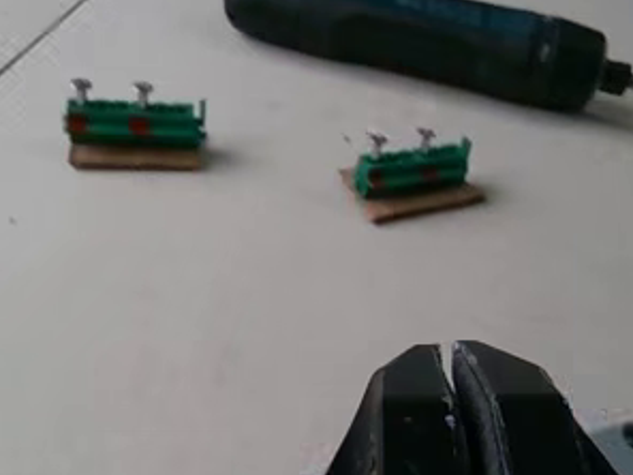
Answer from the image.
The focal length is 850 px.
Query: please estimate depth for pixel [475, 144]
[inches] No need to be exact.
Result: About 14 in
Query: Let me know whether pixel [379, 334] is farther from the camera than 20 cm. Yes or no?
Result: Yes
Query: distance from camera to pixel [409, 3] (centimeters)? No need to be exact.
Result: About 37 cm
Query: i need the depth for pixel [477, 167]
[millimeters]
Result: About 340 mm
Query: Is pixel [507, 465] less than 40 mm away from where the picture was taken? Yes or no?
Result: No
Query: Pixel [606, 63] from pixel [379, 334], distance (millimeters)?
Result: About 186 mm
